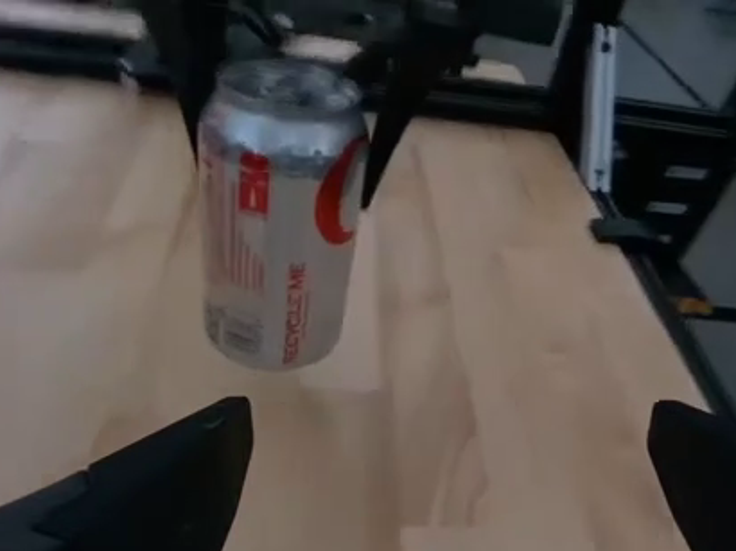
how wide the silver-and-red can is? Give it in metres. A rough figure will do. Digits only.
0.06
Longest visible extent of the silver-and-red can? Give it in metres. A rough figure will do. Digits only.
0.13
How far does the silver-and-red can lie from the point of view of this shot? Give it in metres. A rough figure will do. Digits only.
0.20
